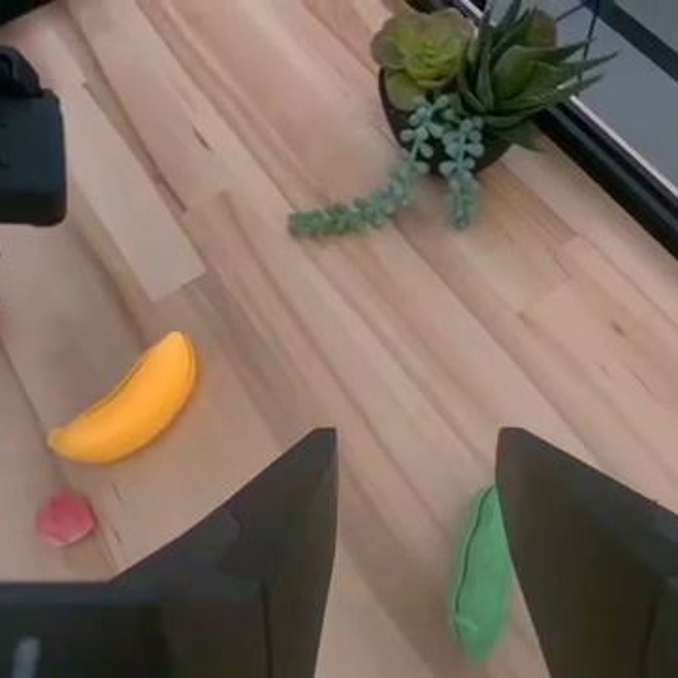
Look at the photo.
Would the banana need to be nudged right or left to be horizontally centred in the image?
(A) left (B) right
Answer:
(B)
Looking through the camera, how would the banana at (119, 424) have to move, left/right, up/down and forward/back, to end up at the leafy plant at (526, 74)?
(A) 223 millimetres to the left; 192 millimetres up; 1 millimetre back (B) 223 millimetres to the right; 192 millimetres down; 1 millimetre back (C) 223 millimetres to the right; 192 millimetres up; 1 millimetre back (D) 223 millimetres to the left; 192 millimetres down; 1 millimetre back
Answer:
(C)
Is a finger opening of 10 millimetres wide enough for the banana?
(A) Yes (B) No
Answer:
(B)
